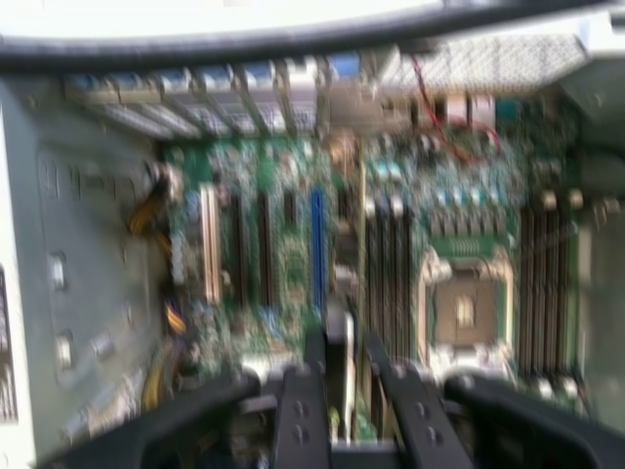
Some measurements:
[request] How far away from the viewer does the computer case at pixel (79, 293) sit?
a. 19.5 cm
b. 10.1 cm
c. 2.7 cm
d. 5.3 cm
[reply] a.
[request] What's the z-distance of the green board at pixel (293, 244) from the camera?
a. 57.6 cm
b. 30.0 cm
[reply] b.
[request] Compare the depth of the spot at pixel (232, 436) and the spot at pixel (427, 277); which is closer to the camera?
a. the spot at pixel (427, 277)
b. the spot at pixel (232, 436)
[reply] b.
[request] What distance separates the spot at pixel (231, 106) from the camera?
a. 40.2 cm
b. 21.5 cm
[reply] b.
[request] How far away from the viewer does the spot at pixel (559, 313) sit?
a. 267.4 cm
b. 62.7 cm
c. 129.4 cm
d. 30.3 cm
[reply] d.
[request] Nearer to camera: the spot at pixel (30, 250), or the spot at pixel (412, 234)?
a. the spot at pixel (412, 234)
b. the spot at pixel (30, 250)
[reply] b.
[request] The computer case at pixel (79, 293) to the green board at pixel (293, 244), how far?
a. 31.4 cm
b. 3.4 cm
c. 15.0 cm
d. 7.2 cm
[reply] c.
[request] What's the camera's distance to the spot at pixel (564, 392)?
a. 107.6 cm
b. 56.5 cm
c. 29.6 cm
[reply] c.
